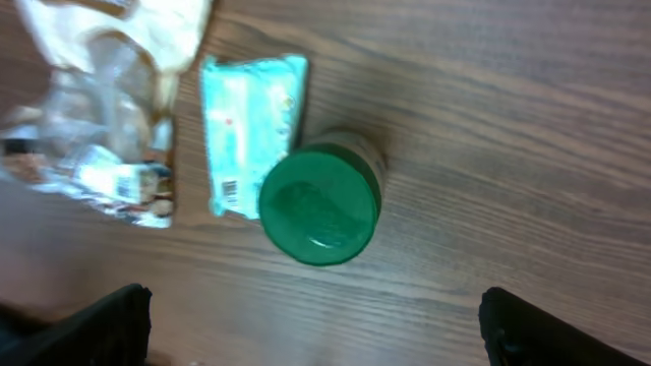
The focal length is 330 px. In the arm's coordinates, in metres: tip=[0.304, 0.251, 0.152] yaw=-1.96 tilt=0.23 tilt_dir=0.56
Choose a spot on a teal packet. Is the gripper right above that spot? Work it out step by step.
Teal packet: pixel (249, 132)
Where the gripper would land: (352, 207)
Error right in the image ≈ -0.081 m
Error up in the image ≈ 0.026 m
Image right, in the arm's axes = (cos(yaw), sin(yaw)) = (cos(-1.96), sin(-1.96)) = (-0.379, -0.925)
Image up, in the arm's axes = (-sin(yaw), cos(yaw)) = (0.925, -0.379)
Move = error right × image right + error up × image up = -0.081 × (-0.379, -0.925) + 0.026 × (0.925, -0.379) = (0.055, 0.065) m
New position = tip + move = (0.304, 0.251) + (0.055, 0.065) = (0.359, 0.316) m
Length of the move = √(0.055² + 0.065²) = 0.085 m
Lined up (within 0.02 m)? 0.085 ≥ 0.02, so no
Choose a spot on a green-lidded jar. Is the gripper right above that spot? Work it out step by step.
Green-lidded jar: pixel (319, 206)
Where the gripper would land: (352, 207)
Error right in the image ≈ -0.017 m
Error up in the image ≈ -0.001 m
Image right, in the arm's axes = (cos(yaw), sin(yaw)) = (cos(-1.96), sin(-1.96)) = (-0.379, -0.925)
Image up, in the arm's axes = (-sin(yaw), cos(yaw)) = (0.925, -0.379)
Move = error right × image right + error up × image up = -0.017 × (-0.379, -0.925) + (-0.001) × (0.925, -0.379) = (0.006, 0.016) m
New position = tip + move = (0.304, 0.251) + (0.006, 0.016) = (0.310, 0.267) m
Length of the move = √(0.006² + 0.016²) = 0.017 m
Lined up (within 0.02 m)? 0.017 < 0.02, so yes
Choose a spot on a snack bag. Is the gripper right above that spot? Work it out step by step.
Snack bag: pixel (92, 153)
Where the gripper would land: (352, 207)
Error right in the image ≈ -0.214 m
Error up in the image ≈ 0.006 m
Image right, in the arm's axes = (cos(yaw), sin(yaw)) = (cos(-1.96), sin(-1.96)) = (-0.379, -0.925)
Image up, in the arm's axes = (-sin(yaw), cos(yaw)) = (0.925, -0.379)
Move = error right × image right + error up × image up = -0.214 × (-0.379, -0.925) + 0.006 × (0.925, -0.379) = (0.087, 0.196) m
New position = tip + move = (0.304, 0.251) + (0.087, 0.196) = (0.391, 0.447) m
Length of the move = √(0.087² + 0.196²) = 0.214 m
Lined up (within 0.02 m)? 0.214 ≥ 0.02, so no
